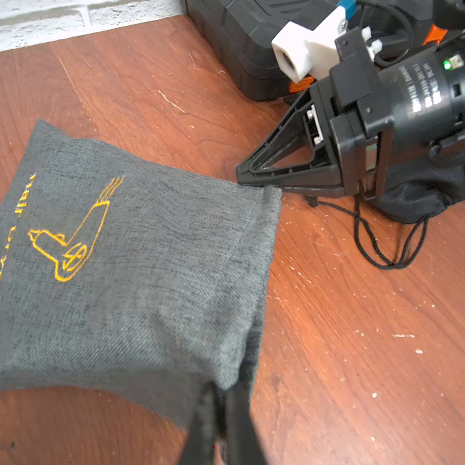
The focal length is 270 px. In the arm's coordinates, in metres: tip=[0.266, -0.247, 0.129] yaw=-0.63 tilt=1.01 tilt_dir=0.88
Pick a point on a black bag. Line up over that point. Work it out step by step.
Black bag: pixel (425, 195)
Where the gripper would land: (208, 398)
Error right in the image ~ 0.207 m
Error up in the image ~ 0.161 m
Image right, in the arm's axes = (cos(yaw), sin(yaw)) = (cos(-0.63), sin(-0.63)) = (0.808, -0.589)
Image up, in the arm's axes = (-sin(yaw), cos(yaw)) = (0.589, 0.808)
Move = error right * image right + error up * image up = 0.207 * (0.808, -0.589) + 0.161 * (0.589, 0.808) = (0.262, 0.008) m
New position = tip + move = (0.266, -0.247) + (0.262, 0.008) = (0.528, -0.239) m
Distance to move = sqrt(0.262**2 + 0.008**2) = 0.262 m
Lined up to begin with (within 0.02 m)? 0.262 >= 0.02, so no
